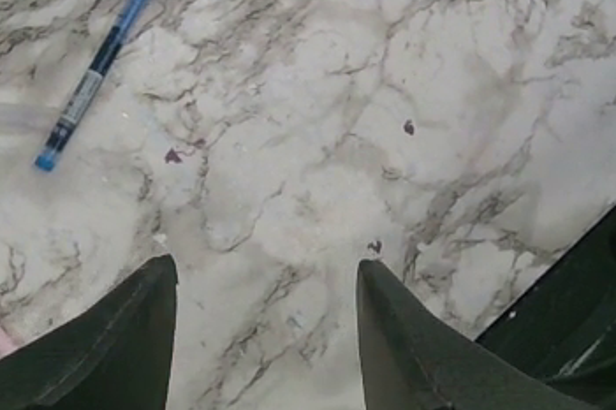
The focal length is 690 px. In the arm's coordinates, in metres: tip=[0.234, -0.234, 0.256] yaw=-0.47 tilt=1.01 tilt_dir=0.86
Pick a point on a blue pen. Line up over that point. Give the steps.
Blue pen: pixel (83, 97)
Where the gripper would land: (122, 260)
Error right in the picture ≈ -0.024 m
Error up in the picture ≈ 0.085 m
Picture right, in the arm's axes = (cos(yaw), sin(yaw)) = (cos(-0.47), sin(-0.47)) = (0.892, -0.453)
Picture up, in the arm's axes = (-sin(yaw), cos(yaw)) = (0.453, 0.892)
Move = error right * picture right + error up * picture up = -0.024 * (0.892, -0.453) + 0.085 * (0.453, 0.892) = (0.017, 0.087) m
Target = tip + move = (0.234, -0.234) + (0.017, 0.087) = (0.251, -0.147) m
Length of the move = sqrt(0.017^2 + 0.087^2) = 0.089 m
Lined up before moving (within 0.02 m)? 0.089 >= 0.02, so no
